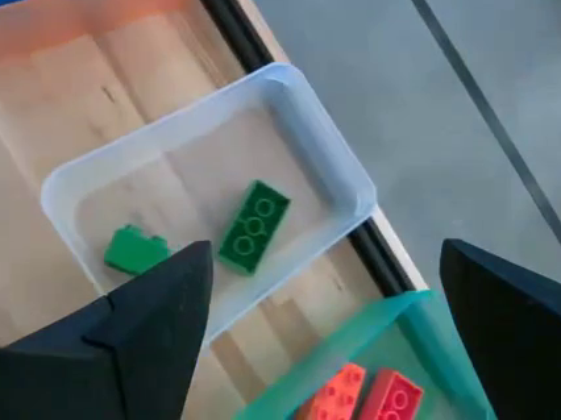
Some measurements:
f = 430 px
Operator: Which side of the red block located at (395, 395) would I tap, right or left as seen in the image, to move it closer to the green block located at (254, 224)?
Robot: right
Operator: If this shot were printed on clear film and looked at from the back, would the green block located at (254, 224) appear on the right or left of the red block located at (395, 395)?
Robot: right
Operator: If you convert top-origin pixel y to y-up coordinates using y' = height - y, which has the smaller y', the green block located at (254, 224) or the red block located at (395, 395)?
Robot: the red block
